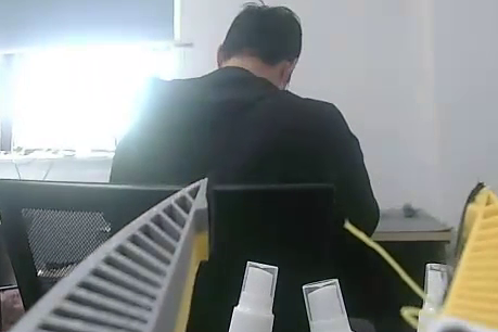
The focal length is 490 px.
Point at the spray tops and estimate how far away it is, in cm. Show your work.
Position in the image: (254, 292)
Edge pixels: (238, 303), (272, 307)
Size in pixels = √((272 - 238)² + (307 - 303)²) = 34 px
True size ≈ 1.9 cm
Distance from the camera = focal length · true size / size in pixels = 490 · 1.9 / 34 = 27.4 cm
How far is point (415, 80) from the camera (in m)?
1.866
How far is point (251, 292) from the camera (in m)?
0.275
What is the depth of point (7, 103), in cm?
247.7
